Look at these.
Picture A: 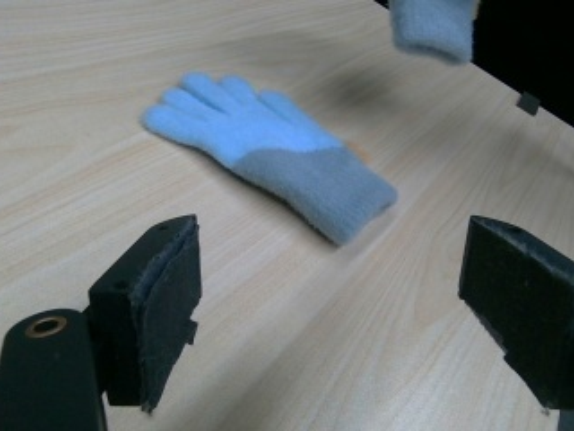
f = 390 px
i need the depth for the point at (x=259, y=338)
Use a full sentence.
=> The point at (x=259, y=338) has a depth from the camera of 5.7 inches.
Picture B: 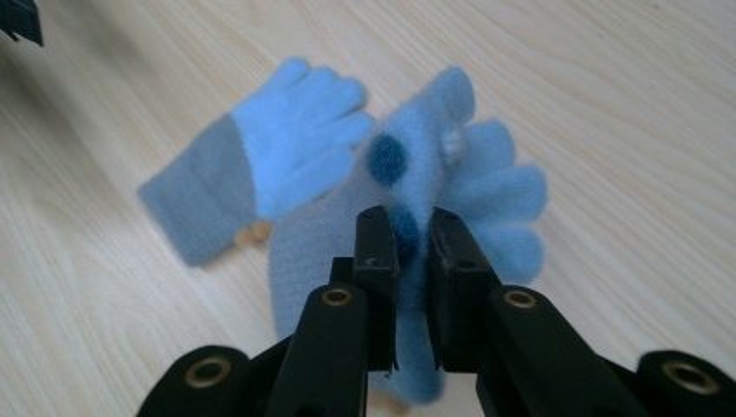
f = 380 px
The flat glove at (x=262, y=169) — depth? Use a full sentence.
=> Relative to the camera, the flat glove at (x=262, y=169) sits at a depth of 8.2 inches.
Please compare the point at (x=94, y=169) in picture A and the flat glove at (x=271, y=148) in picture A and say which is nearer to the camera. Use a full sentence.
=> Between the flat glove at (x=271, y=148) in picture A and the point at (x=94, y=169) in picture A, the nearer to the camera turns out to be the point at (x=94, y=169) in picture A.
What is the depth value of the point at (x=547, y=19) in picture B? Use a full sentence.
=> Looking through the camera, the point at (x=547, y=19) in picture B is about 9.7 inches away.
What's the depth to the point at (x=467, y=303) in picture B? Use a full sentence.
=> The distance from the camera to the point at (x=467, y=303) in picture B is 2.6 inches.
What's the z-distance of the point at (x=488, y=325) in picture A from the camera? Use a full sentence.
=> The range from the camera to the point at (x=488, y=325) in picture A is 3.5 inches.
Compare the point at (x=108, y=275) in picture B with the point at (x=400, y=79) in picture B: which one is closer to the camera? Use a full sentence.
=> Checking the point at (x=108, y=275) in picture B against the point at (x=400, y=79) in picture B, the one with less depth is the point at (x=108, y=275) in picture B.
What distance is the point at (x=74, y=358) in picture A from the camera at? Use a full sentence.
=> The image puts the point at (x=74, y=358) in picture A at a depth of 2.2 inches.
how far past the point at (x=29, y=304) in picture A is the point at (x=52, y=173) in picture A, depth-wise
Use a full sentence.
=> The range offset of the point at (x=52, y=173) in picture A beyond the point at (x=29, y=304) in picture A is 1.4 inches.
